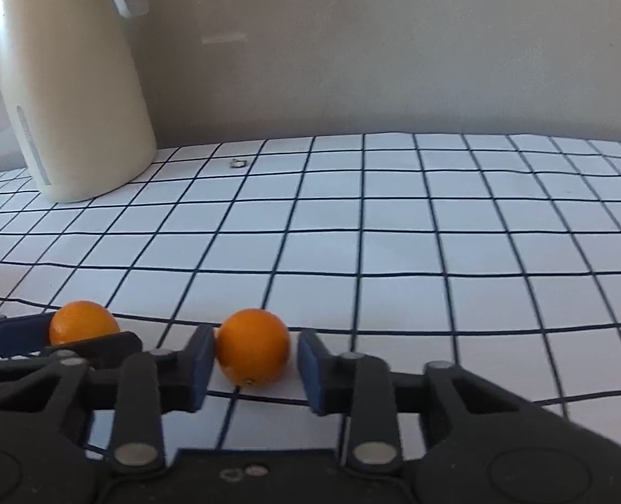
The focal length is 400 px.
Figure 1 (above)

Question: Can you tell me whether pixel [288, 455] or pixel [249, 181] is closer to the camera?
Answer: Pixel [288, 455].

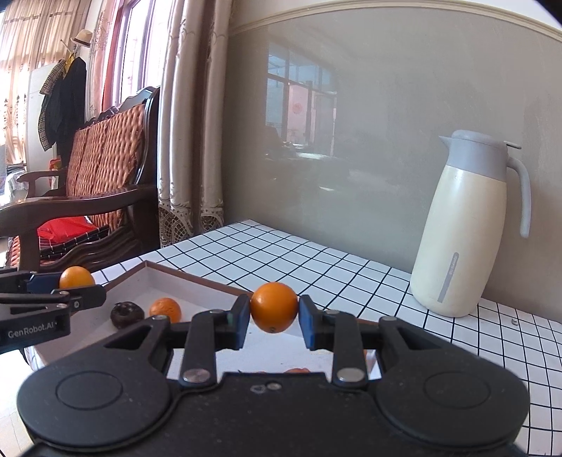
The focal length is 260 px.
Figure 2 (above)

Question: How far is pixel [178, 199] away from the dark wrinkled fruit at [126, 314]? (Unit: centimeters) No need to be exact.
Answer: 44 cm.

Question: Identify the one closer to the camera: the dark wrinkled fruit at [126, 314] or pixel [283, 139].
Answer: The dark wrinkled fruit at [126, 314].

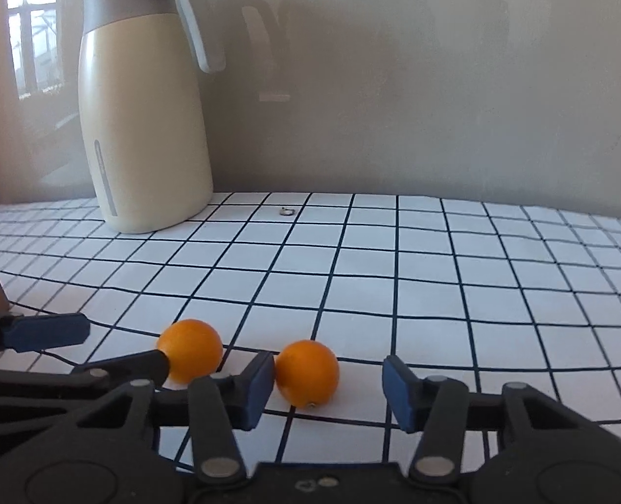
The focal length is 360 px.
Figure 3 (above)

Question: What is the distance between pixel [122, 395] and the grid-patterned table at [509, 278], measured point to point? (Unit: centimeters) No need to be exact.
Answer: 26 cm.

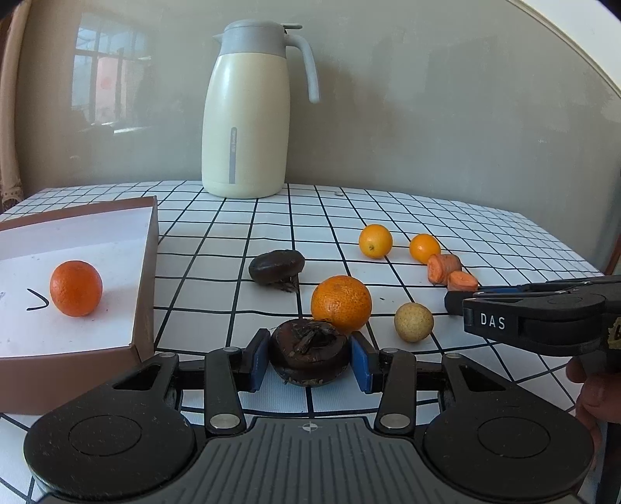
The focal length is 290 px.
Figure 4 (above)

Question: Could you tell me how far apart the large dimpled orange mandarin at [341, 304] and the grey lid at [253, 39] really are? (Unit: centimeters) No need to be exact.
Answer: 37 cm.

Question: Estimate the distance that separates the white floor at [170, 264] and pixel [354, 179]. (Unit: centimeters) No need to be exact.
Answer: 40 cm.

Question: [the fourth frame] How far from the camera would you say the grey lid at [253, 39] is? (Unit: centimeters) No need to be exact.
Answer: 30 cm.

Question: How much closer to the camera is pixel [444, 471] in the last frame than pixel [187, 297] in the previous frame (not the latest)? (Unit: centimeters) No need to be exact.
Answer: 21 cm.

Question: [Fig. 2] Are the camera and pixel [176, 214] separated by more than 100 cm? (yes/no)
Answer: No.

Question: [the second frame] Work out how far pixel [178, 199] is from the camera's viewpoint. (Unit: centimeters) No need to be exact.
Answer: 65 cm.

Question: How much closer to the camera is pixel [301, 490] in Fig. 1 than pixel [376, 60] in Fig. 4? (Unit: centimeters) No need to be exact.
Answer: 37 cm.

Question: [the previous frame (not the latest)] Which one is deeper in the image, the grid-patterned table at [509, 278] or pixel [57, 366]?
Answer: The grid-patterned table at [509, 278].

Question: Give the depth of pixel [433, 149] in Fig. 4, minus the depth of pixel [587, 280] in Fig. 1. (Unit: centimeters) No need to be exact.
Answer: 32 cm.

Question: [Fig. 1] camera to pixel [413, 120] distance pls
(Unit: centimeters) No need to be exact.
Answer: 38 cm.

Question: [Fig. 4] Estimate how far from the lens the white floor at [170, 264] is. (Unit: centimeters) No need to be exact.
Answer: 24 cm.

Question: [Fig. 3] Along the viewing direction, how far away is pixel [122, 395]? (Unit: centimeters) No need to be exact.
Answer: 8 cm.

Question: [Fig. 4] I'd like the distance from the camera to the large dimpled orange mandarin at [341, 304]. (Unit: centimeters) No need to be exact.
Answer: 17 cm.

